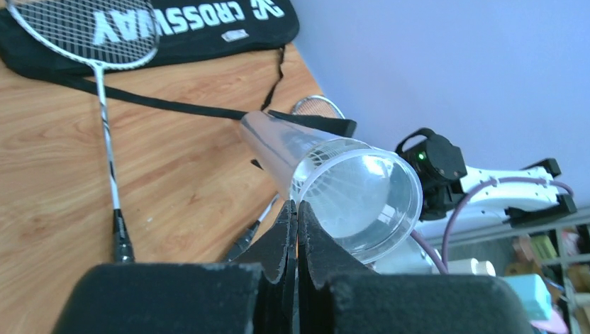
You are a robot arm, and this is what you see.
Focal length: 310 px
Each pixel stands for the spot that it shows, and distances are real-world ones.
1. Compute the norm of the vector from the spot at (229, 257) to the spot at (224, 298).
482 mm.
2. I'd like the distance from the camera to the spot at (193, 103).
563 mm.
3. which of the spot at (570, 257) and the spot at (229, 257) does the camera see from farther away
The spot at (570, 257).
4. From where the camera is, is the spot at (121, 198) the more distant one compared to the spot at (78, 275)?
Yes.
